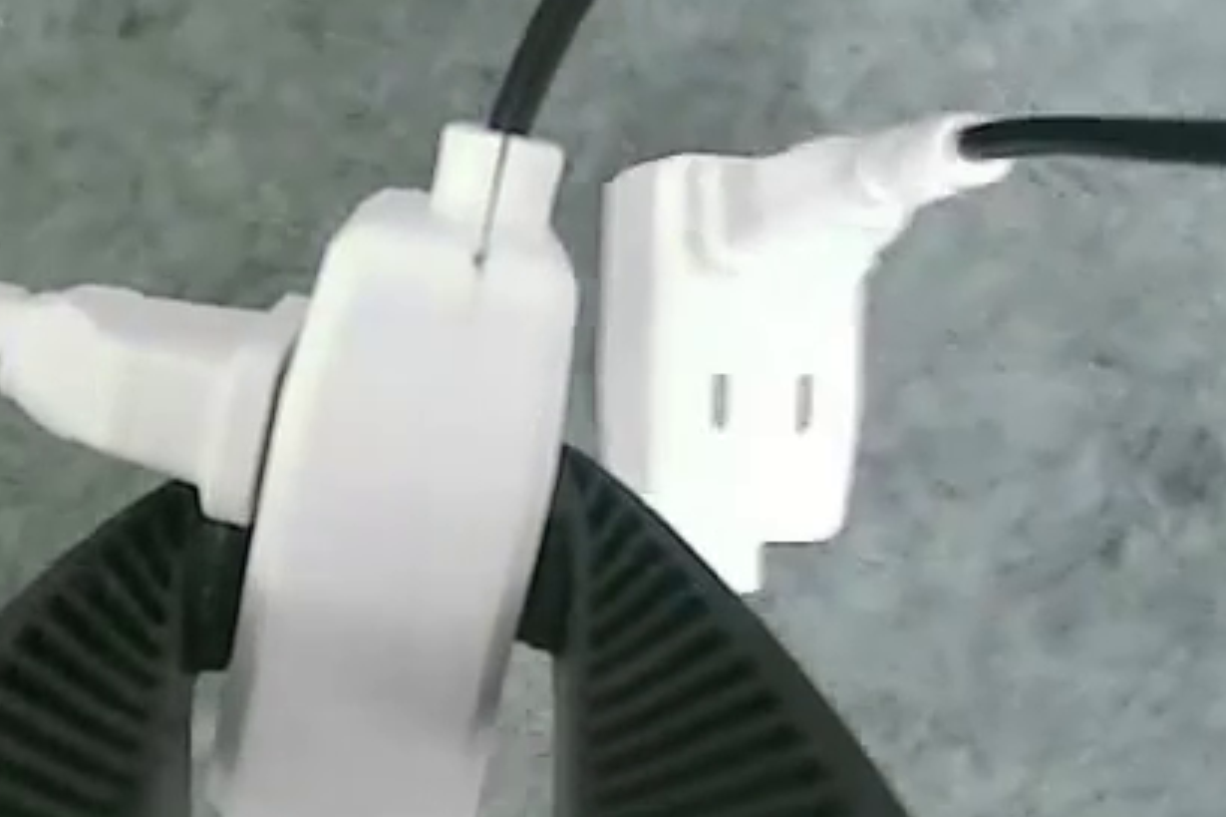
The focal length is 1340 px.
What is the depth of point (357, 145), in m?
0.182
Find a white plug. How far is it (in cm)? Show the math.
Location: (740, 261)
Edges: (604, 237), (861, 358)
Span in pixels = √((861 - 604)² + (358 - 237)²) = 284 px
Physical span ≈ 3.7 cm
Distance = focal length × physical span / span in pixels = 1340 × 3.7 / 284 = 17.5 cm
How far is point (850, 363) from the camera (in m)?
0.177
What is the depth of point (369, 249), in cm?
11.3
